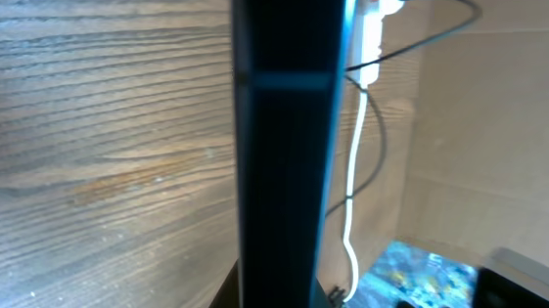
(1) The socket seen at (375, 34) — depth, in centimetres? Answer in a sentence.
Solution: Relative to the camera, the socket seen at (375, 34) sits at a depth of 49.8 cm.
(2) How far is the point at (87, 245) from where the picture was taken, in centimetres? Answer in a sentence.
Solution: Along the camera's viewing axis, the point at (87, 245) is 22.6 cm out.
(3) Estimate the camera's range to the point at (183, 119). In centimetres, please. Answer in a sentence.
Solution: Seen from the camera, the point at (183, 119) lies at a depth of 27.5 cm.
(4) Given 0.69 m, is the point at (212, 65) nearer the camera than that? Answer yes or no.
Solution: Yes.
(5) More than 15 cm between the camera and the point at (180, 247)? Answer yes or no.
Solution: Yes.
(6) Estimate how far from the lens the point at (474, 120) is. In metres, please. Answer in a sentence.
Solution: From the lens, the point at (474, 120) is about 0.813 m away.
